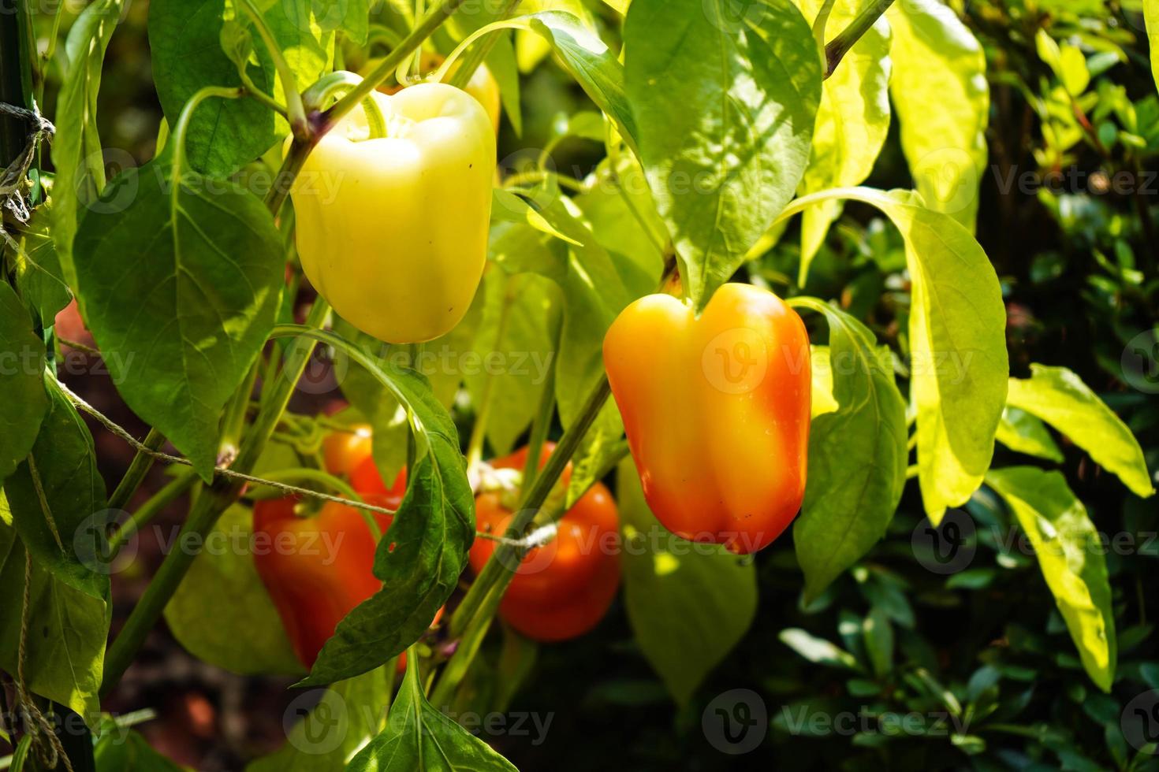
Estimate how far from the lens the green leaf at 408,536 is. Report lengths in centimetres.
59.8
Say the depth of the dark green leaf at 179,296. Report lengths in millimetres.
550
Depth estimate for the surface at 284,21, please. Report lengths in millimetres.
599
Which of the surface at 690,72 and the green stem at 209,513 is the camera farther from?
green stem at 209,513
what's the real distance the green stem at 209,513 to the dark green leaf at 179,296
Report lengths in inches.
7.5
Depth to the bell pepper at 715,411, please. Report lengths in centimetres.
63.8
